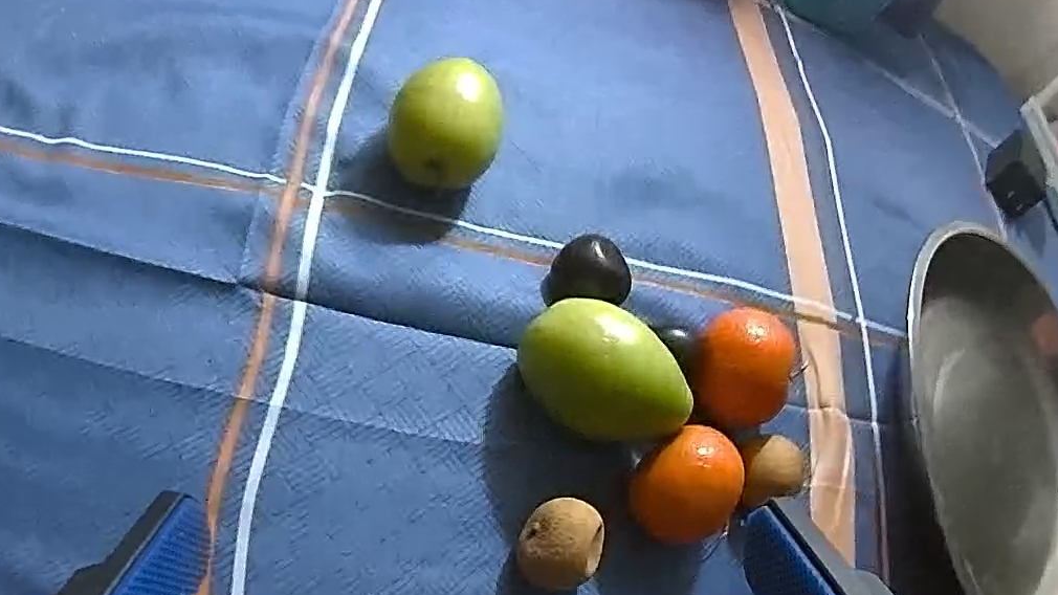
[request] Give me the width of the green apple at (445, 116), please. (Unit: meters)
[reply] Around 0.04 meters, I'd say.
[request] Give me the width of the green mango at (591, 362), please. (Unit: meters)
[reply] Around 0.05 meters, I'd say.
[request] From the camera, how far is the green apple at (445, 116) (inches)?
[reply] The camera is 8 inches from the green apple at (445, 116).
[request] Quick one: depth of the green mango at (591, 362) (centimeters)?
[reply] About 17 centimeters.
